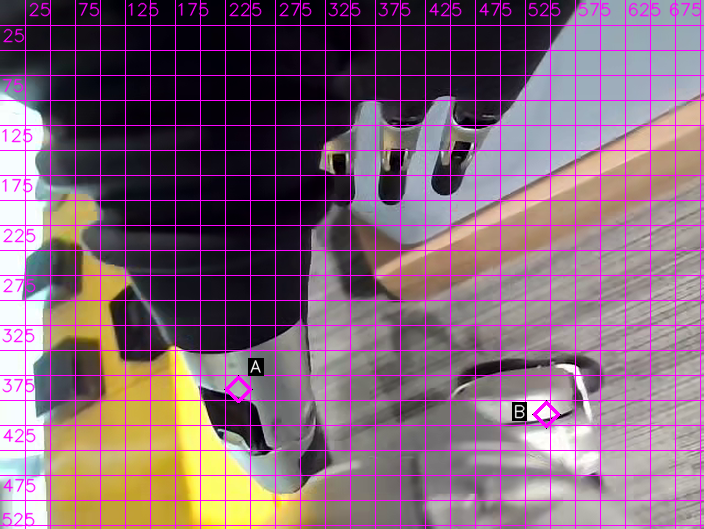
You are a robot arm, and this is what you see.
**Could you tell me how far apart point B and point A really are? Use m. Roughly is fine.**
0.29 m

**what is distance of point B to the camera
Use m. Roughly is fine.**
0.27 m

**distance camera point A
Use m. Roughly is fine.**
0.07 m

